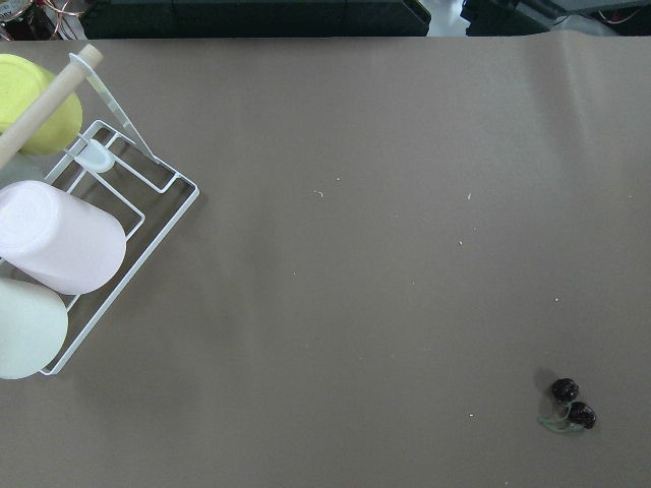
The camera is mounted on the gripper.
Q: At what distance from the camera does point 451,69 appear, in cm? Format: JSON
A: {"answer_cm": 55.8}
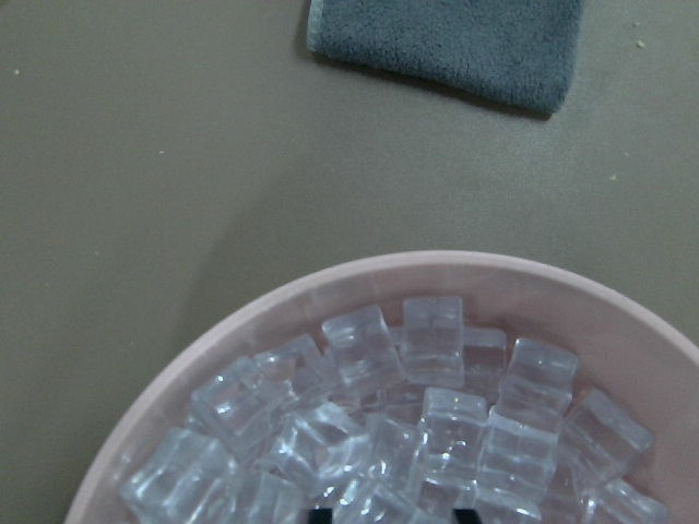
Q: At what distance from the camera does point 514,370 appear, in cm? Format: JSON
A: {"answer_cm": 18.4}
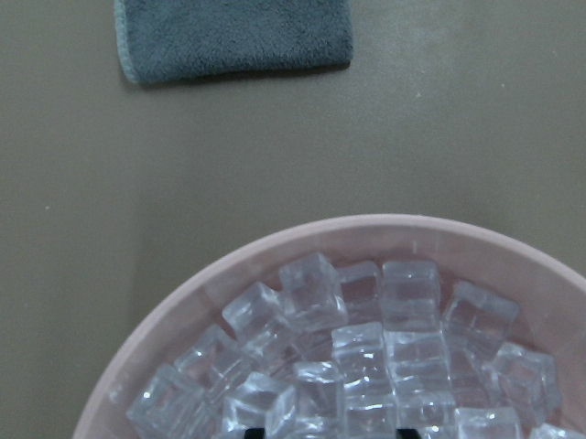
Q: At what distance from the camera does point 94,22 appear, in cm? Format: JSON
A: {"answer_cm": 23.2}
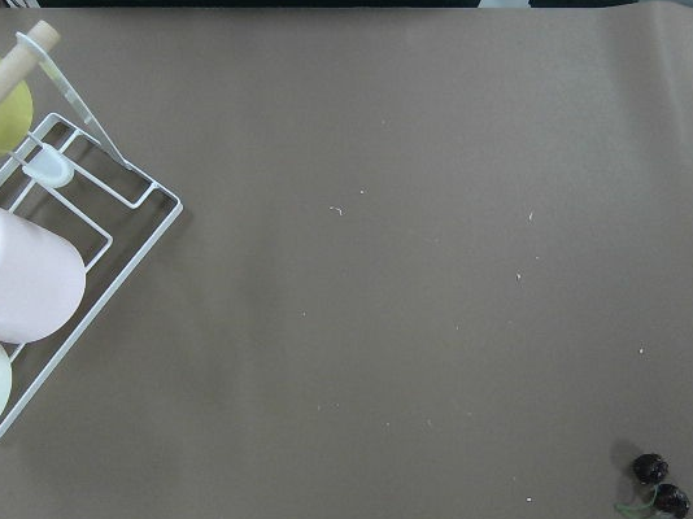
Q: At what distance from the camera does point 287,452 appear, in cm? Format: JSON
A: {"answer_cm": 45.5}
